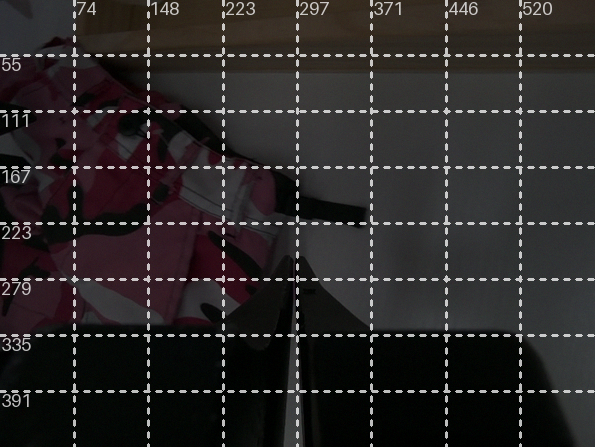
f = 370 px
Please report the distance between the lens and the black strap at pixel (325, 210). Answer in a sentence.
In camera coordinates, the black strap at pixel (325, 210) has a depth of 0.269 m.
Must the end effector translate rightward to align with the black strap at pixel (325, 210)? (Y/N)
Y
